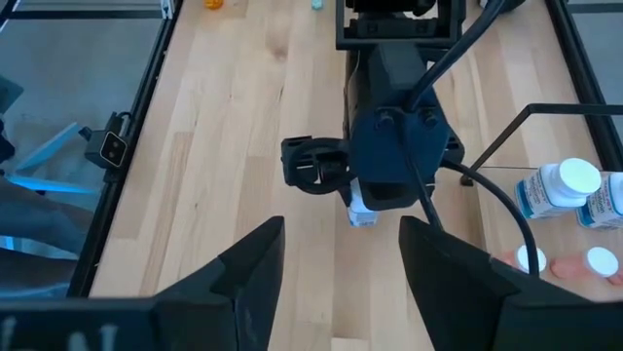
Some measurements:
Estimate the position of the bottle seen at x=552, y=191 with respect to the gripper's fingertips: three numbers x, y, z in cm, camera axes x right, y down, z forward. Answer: (25.0, 0.1, 22.7)
